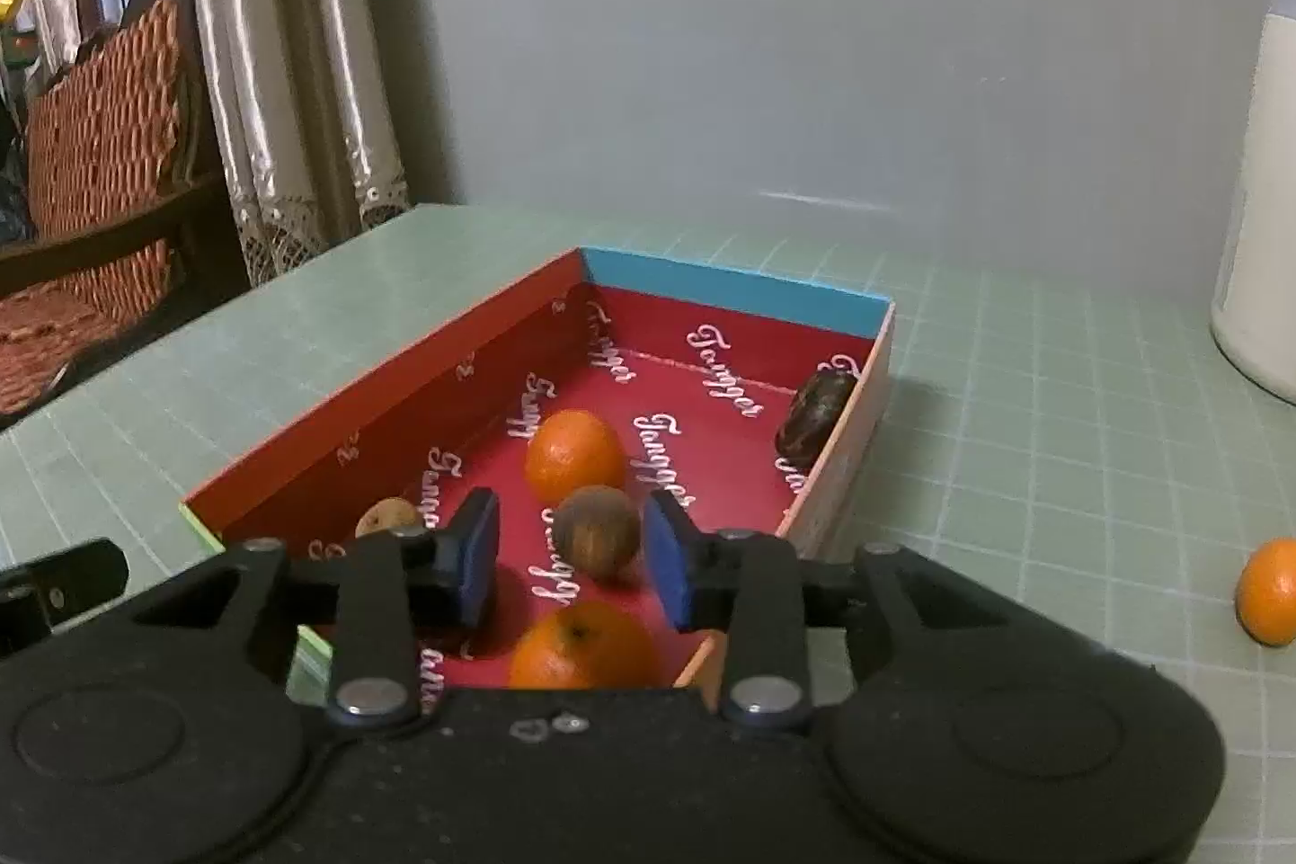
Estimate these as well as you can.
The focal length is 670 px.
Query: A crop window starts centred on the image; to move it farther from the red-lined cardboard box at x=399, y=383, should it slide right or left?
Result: right
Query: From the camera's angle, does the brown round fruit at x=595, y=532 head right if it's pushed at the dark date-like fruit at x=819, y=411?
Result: yes
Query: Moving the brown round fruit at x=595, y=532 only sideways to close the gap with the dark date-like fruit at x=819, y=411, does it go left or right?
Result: right
